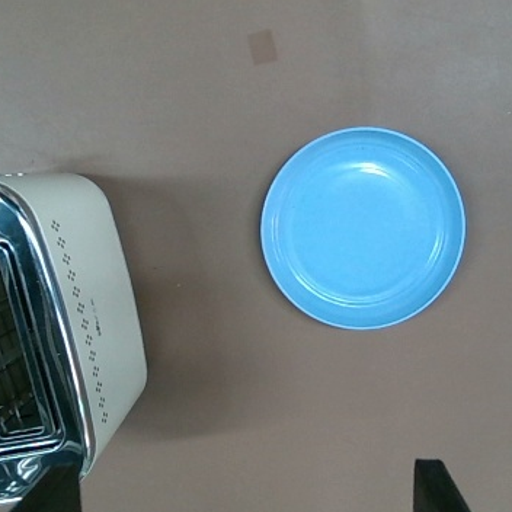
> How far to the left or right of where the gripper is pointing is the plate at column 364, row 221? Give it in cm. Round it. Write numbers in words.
Nine centimetres right.
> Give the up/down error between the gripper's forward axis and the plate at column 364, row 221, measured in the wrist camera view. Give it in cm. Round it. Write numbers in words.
Seven centimetres up.
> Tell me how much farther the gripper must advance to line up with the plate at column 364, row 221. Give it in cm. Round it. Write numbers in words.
Forty-one centimetres.
